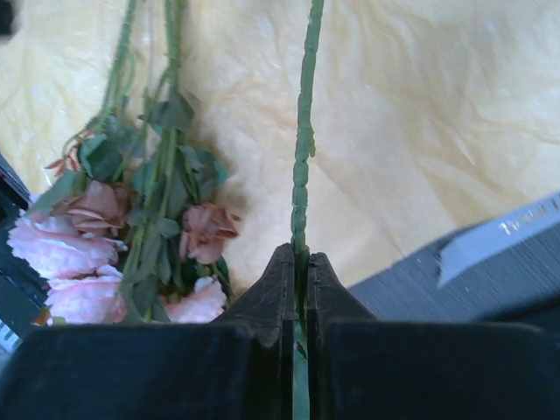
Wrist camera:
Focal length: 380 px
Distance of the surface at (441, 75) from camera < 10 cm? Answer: No.
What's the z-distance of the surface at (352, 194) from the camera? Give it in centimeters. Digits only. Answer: 28.6
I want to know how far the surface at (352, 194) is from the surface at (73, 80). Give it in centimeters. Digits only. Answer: 23.5
